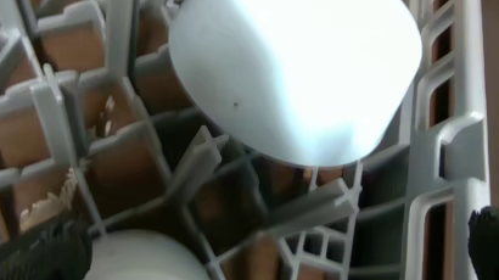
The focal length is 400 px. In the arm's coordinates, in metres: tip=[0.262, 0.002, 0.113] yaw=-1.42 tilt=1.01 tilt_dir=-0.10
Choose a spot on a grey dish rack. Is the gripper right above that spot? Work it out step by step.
Grey dish rack: at (349, 230)
Where the gripper would land: (198, 263)
Error right in the image ≈ 0.087 m
Error up in the image ≈ 0.023 m
Image right, in the arm's axes = (cos(yaw), sin(yaw)) = (cos(-1.42), sin(-1.42)) = (0.150, -0.989)
Image up, in the arm's axes = (-sin(yaw), cos(yaw)) = (0.989, 0.150)
Move = error right · image right + error up · image up = 0.087 · (0.150, -0.989) + 0.023 · (0.989, 0.150) = (0.036, -0.083) m
New position = tip + move = (0.262, 0.002) + (0.036, -0.083) = (0.298, -0.081) m
Length of the move = √(0.036² + (-0.083)²) = 0.090 m
Lined up (within 0.02 m)? 0.090 ≥ 0.02, so no
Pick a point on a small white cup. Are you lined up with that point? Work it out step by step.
Small white cup: at (295, 38)
Where the gripper would land: (198, 263)
Error right in the image ≈ 0.012 m
Error up in the image ≈ 0.069 m
Image right, in the arm's axes = (cos(yaw), sin(yaw)) = (cos(-1.42), sin(-1.42)) = (0.150, -0.989)
Image up, in the arm's axes = (-sin(yaw), cos(yaw)) = (0.989, 0.150)
Move = error right · image right + error up · image up = 0.012 · (0.150, -0.989) + 0.069 · (0.989, 0.150) = (0.070, -0.002) m
New position = tip + move = (0.262, 0.002) + (0.070, -0.002) = (0.332, 0.000) m
Length of the move = √(0.070² + (-0.002)²) = 0.070 m
Lined up (within 0.02 m)? 0.070 ≥ 0.02, so no
